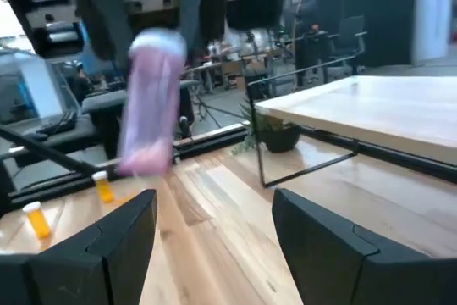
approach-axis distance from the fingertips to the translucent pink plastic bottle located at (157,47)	3.7 cm
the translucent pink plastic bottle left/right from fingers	2.5 cm to the left
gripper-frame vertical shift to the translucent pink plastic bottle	5.7 cm up
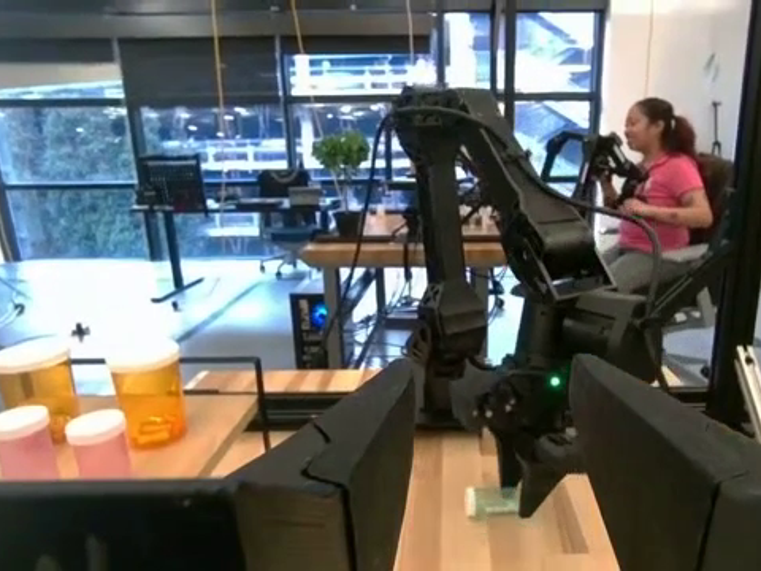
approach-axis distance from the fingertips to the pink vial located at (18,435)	12.9 cm
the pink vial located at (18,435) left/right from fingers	23.6 cm to the left
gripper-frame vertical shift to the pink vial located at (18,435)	10.8 cm down
